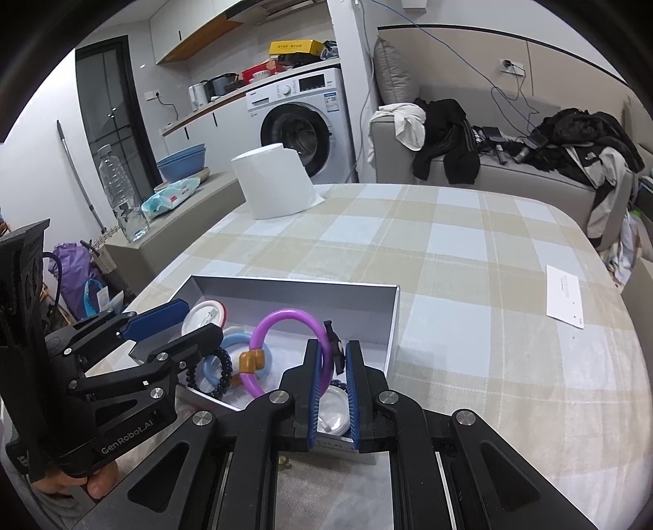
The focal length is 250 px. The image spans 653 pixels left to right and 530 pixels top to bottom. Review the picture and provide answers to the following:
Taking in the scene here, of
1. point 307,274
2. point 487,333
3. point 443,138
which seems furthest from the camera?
point 443,138

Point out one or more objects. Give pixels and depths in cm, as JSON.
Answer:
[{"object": "gold bead", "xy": [252, 361], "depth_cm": 12.2}]

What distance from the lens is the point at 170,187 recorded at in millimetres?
468

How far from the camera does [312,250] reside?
319mm

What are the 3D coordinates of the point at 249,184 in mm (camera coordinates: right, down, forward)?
(-144, -167, 389)

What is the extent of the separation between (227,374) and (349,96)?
4.378 ft

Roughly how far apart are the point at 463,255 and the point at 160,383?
0.990ft

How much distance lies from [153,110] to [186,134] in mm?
525

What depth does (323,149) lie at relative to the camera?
1180 mm

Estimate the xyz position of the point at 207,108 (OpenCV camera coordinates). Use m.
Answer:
(-0.912, -1.263, 1.326)

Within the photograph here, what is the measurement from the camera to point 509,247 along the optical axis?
260mm

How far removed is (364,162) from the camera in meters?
1.234

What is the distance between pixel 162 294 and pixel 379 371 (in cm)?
34.1

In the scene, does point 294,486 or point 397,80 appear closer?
point 294,486

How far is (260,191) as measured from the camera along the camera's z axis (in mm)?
393

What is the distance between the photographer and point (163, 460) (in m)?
0.044

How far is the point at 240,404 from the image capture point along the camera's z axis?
0.168 m

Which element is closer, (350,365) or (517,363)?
(350,365)
